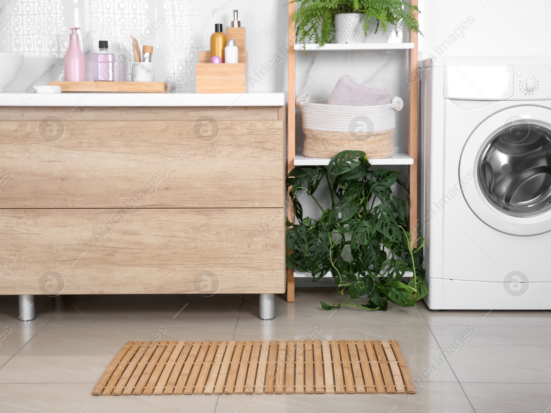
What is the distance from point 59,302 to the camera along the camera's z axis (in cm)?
209

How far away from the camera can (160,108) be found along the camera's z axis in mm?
1698

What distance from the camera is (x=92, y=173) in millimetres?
1698

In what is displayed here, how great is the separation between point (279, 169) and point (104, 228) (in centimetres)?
58

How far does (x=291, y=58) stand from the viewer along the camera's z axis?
1970 mm

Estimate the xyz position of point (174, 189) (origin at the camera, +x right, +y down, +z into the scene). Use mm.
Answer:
(-317, -53, 1703)

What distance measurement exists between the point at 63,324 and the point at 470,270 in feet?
4.63

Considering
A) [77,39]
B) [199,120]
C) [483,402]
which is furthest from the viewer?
[77,39]

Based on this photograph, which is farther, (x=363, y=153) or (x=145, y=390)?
(x=363, y=153)

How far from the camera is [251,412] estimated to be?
127 cm

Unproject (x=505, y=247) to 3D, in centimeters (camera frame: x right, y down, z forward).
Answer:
(79, 14, 185)

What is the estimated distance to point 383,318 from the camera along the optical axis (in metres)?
1.86

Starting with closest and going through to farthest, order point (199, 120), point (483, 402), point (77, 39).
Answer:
point (483, 402)
point (199, 120)
point (77, 39)

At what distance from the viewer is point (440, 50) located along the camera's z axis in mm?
2167

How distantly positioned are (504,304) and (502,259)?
0.16m

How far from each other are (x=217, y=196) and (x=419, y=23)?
1.11 metres

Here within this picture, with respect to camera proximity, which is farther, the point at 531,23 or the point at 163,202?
the point at 531,23

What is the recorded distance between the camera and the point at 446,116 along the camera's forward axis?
1835 mm

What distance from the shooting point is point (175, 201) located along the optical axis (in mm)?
1708

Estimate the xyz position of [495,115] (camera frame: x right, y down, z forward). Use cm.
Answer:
(73, -30, 180)

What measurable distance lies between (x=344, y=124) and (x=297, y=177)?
0.25 metres

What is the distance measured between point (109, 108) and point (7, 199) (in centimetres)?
43
